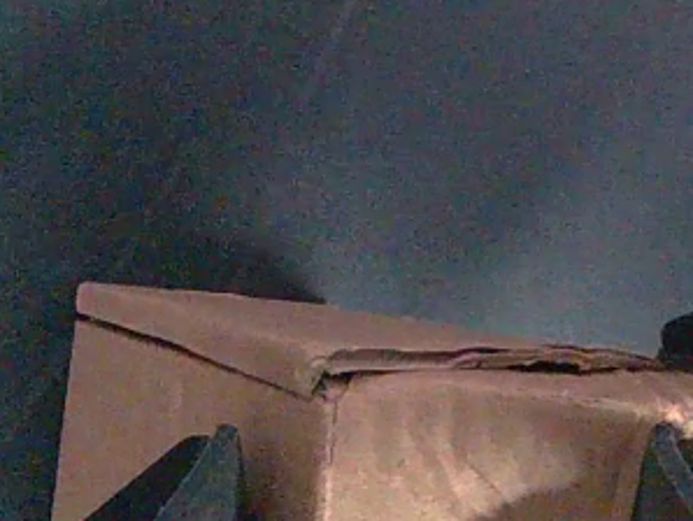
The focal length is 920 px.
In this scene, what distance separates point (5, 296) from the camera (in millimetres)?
160

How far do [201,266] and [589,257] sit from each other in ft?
0.345

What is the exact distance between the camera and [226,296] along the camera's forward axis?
175 mm

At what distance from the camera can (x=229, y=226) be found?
18.0cm

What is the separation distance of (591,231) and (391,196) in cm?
6.3

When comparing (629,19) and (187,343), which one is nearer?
(187,343)

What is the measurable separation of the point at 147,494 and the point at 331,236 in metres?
0.115

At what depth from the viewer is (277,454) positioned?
9.3cm

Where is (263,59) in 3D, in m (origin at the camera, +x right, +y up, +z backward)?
(-0.016, 0.040, -0.180)

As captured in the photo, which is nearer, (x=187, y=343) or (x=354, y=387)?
(x=354, y=387)

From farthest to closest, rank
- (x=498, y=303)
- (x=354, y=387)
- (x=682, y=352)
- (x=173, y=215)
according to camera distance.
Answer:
(x=498, y=303)
(x=173, y=215)
(x=682, y=352)
(x=354, y=387)

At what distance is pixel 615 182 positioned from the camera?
0.771 feet

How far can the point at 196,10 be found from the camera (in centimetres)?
17.2

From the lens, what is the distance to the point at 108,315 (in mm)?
149

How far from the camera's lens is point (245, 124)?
0.590ft

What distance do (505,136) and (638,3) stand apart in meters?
0.060

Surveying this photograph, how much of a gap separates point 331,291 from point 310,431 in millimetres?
106

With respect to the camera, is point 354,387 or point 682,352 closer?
point 354,387

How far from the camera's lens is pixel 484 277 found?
0.214 m

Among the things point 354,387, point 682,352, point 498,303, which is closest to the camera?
point 354,387

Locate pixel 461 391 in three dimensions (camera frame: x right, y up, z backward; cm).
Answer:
(1.1, -1.3, -9.1)

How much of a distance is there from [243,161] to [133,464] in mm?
67

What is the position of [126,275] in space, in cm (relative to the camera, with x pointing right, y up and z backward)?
(-3.9, -0.2, -17.0)
